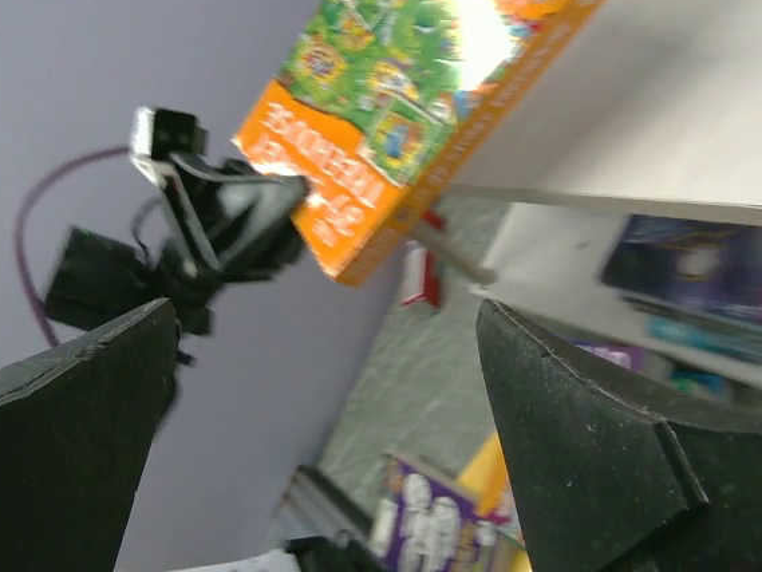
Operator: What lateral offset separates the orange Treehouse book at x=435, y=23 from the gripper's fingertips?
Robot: right: 49 mm
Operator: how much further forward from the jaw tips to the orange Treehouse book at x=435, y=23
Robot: 167 mm
